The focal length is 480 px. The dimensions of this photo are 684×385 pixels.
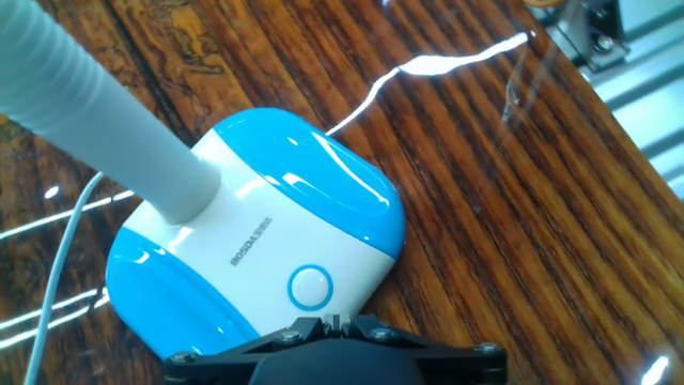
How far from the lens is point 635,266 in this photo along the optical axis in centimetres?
29.6

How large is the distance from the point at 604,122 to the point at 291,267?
9.19 inches

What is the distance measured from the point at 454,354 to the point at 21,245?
0.34m

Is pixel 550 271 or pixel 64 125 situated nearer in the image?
pixel 64 125

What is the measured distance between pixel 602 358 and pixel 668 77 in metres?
0.20

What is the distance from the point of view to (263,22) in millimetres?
392

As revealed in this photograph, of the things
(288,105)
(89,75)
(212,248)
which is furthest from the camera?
(288,105)

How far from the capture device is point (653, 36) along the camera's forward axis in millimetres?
350

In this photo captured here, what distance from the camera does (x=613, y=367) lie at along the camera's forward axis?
0.906ft

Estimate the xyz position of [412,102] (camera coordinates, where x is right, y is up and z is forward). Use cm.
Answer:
(4.9, 6.3, 35.3)

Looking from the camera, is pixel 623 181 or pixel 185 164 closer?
pixel 185 164

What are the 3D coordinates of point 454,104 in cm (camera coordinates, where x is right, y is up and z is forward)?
(7.9, 6.1, 34.9)

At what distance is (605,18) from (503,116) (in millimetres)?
94

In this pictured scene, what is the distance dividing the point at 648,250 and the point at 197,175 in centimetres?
27.8

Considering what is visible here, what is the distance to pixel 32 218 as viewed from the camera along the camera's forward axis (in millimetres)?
350

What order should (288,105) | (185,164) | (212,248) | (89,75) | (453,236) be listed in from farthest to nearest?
(288,105), (453,236), (212,248), (185,164), (89,75)

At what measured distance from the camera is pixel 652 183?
313mm

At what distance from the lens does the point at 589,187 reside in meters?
0.32

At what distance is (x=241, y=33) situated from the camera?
391 mm

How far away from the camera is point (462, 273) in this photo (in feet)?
1.00

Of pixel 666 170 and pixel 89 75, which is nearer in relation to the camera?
pixel 89 75

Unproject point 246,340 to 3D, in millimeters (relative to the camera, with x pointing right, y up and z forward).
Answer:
(-57, -87, 276)

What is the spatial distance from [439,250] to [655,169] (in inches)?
5.94
